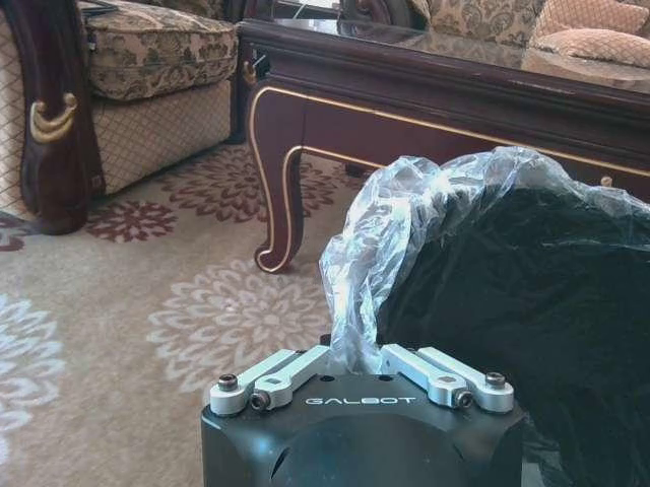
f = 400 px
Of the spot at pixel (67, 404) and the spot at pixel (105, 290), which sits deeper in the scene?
spot at pixel (105, 290)

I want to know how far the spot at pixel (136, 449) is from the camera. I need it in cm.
55.4

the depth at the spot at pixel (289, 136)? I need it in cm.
75.8

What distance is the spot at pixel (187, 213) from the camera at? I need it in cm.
111.3

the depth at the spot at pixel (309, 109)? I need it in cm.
71.6

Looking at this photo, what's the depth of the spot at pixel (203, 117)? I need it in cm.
133.1

